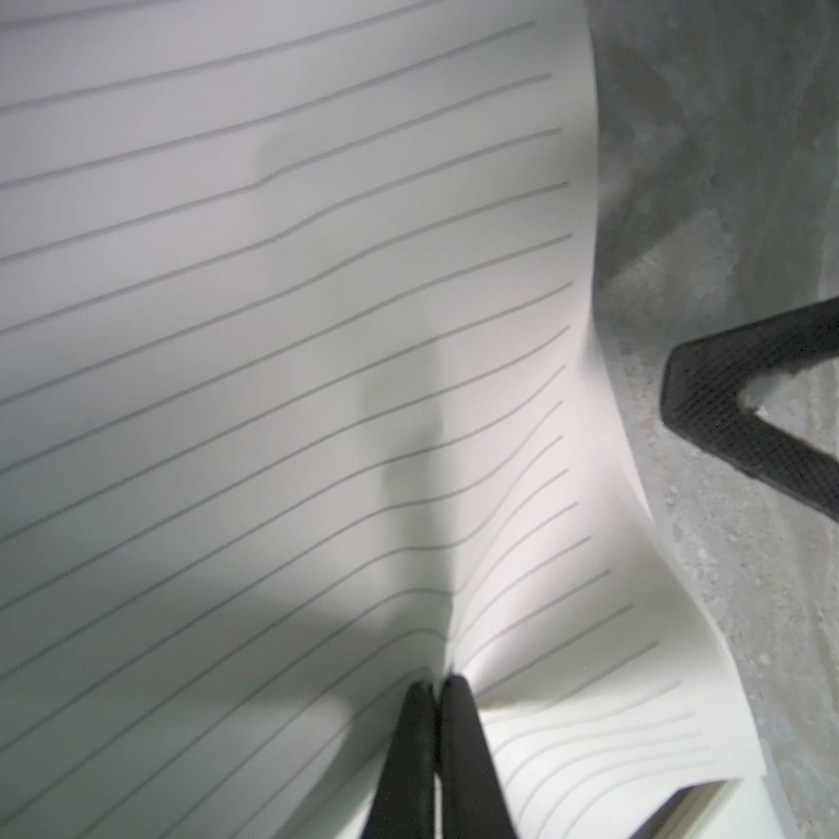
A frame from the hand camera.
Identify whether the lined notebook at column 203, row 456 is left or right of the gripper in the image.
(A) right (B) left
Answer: B
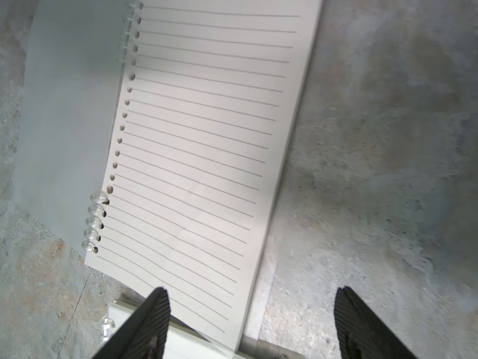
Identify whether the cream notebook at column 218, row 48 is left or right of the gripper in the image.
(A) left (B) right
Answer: A
